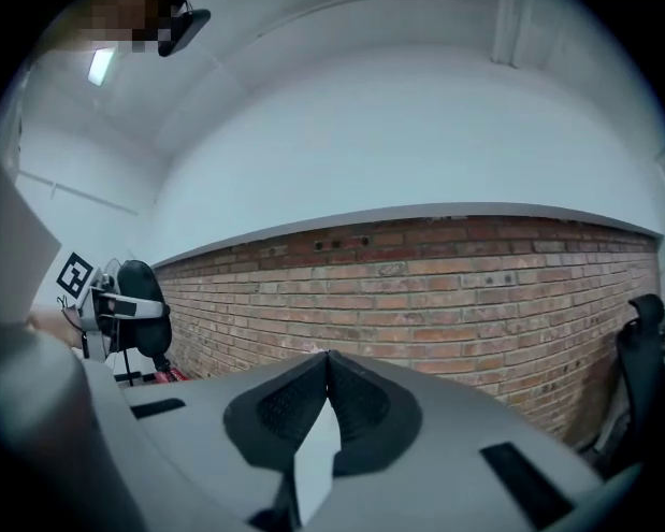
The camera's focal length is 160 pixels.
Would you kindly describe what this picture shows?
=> A wide-angle view looks past the dark-tipped jaws of a gripper, over a pale grey surface, towards a wall of exposed red brick below and white above, with dark equipment at either side.
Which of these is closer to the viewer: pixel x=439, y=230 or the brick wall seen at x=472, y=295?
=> The brick wall seen at x=472, y=295
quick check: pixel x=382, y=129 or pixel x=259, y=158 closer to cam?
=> Pixel x=382, y=129
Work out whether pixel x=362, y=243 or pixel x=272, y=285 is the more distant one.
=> Pixel x=272, y=285
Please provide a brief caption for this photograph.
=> Gripper facing a brick and white wall
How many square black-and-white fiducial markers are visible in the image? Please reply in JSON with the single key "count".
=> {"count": 1}
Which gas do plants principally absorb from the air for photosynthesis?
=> Plants principally absorb carbon dioxide from the air for photosynthesis.
